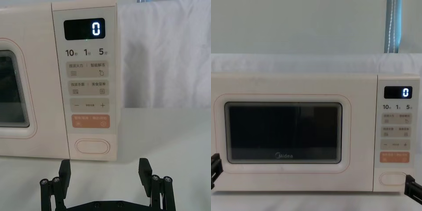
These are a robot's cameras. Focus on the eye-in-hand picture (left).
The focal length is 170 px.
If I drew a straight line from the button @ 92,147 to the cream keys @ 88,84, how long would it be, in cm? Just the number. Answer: 10.6
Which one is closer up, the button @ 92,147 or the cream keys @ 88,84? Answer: cream keys
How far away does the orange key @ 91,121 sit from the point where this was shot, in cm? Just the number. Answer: 26.6
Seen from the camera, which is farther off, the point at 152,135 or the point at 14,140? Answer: point at 152,135
